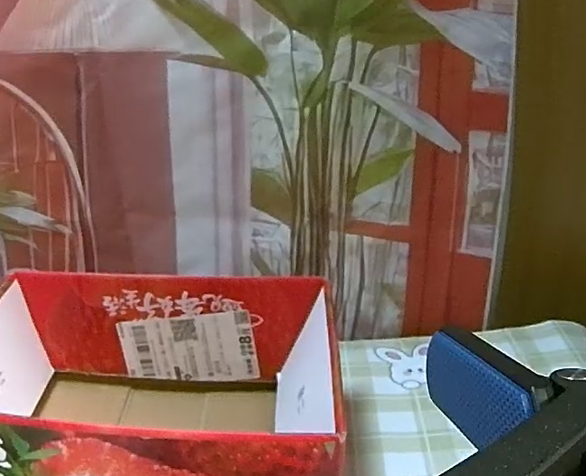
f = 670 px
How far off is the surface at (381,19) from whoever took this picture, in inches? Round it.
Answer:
approximately 28 inches
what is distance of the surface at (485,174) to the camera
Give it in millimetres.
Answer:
approximately 761 millimetres
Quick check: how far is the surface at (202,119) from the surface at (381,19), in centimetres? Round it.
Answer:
approximately 23 centimetres
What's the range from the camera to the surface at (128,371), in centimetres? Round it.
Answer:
approximately 66 centimetres
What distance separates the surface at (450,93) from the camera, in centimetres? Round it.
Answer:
approximately 73 centimetres
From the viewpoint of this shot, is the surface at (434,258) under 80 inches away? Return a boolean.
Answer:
true
